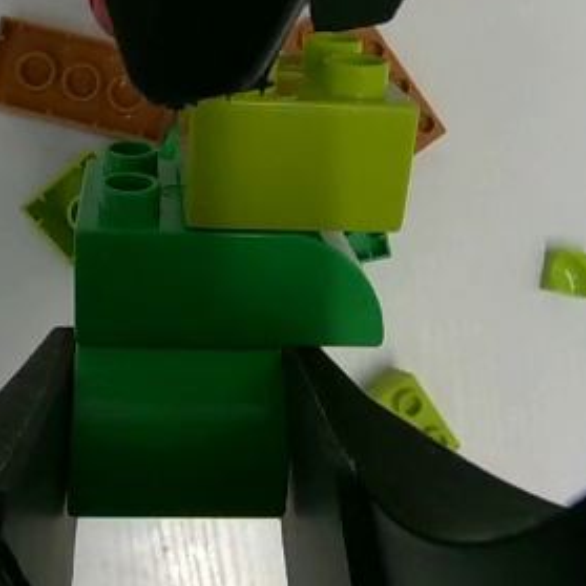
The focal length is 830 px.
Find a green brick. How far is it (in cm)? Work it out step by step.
Pixel: (177, 427)
Endpoints: (178, 349), (178, 515)
Span in the image = 515 - 349 = 166 px
Physical span ≈ 2.4 cm
Depth = focal length * physical span / span in the image = 830 * 2.4 / 166 = 12.0 cm
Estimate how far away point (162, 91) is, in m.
0.08
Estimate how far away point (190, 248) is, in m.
0.12
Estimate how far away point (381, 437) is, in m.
0.09
